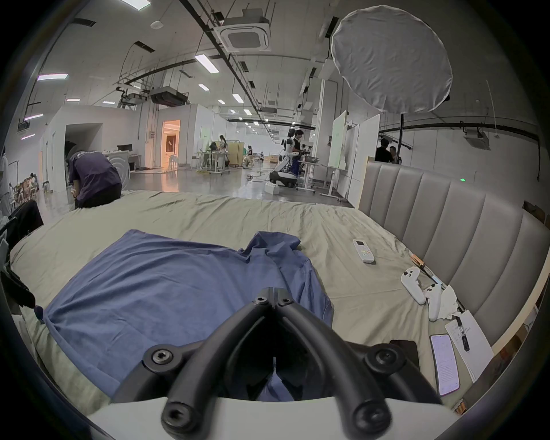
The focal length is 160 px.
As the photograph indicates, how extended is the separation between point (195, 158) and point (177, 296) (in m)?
6.994

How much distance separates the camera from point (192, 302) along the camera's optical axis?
0.268 m

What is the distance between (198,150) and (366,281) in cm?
742.1

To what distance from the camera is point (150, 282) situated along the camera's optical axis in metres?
0.281

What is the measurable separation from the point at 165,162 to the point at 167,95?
2953 mm

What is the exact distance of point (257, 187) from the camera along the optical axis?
3806 mm

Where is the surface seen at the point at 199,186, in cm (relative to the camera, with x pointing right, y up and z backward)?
(-176.9, 77.9, -348.8)

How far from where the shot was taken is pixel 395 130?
19.672ft

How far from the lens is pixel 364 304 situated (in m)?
0.305

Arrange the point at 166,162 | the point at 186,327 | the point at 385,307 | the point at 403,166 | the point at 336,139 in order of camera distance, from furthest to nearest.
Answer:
the point at 166,162, the point at 336,139, the point at 403,166, the point at 385,307, the point at 186,327

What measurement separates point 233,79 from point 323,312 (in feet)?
25.233

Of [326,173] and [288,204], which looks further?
[326,173]

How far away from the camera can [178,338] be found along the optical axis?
19.0cm

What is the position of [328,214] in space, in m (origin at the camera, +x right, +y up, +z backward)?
(0.296, 0.035, -0.878)

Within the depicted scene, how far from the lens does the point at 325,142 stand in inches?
197.63

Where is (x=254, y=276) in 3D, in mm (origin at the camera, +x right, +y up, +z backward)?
(-49, -133, -370)

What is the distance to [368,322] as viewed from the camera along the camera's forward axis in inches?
10.12

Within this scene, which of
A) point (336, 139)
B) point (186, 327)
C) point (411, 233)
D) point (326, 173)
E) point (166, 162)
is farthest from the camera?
point (166, 162)

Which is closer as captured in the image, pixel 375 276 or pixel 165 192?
pixel 375 276

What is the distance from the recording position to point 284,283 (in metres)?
0.340

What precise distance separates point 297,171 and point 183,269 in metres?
4.338

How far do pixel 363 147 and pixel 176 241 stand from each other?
10.594 feet
